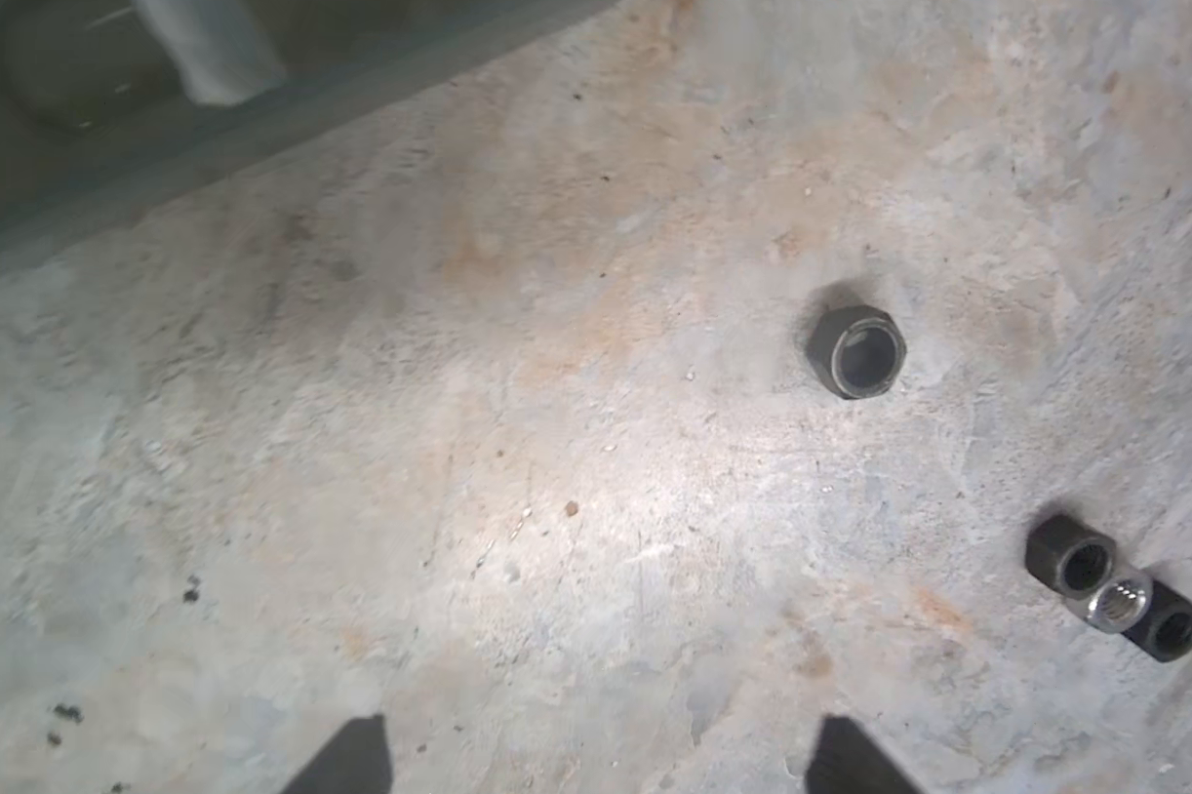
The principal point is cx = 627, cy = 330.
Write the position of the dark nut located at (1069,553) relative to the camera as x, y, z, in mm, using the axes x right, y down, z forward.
(144, 52, 199)
